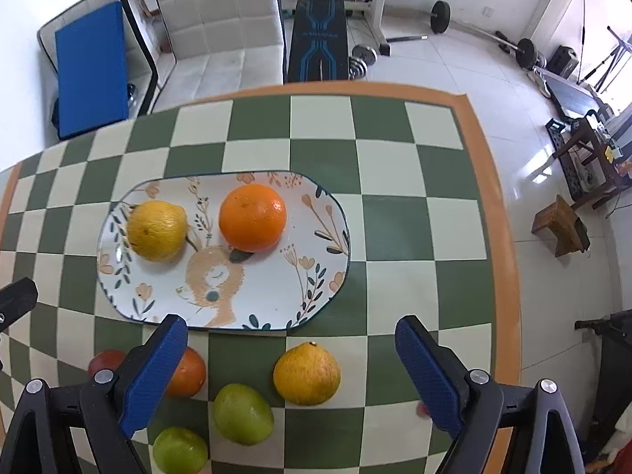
1. If you subtract the horizontal image position of the big bright orange located at (252, 214) from that of the dark red apple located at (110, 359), measured from the left edge, is the result positive?
no
2. Which should you avoid if you want the smaller object, the big bright orange located at (252, 214) or the tray located at (278, 287)?
the tray
3. Sweeping sideways from the photo's centre, which direction gets you to the dark red apple before you hit the edge, left or right?
left
4. Suppose the image were accidentally flipped top-to-bottom. On which side of centre would the smaller orange located at (187, 379) then be, left or right?
left
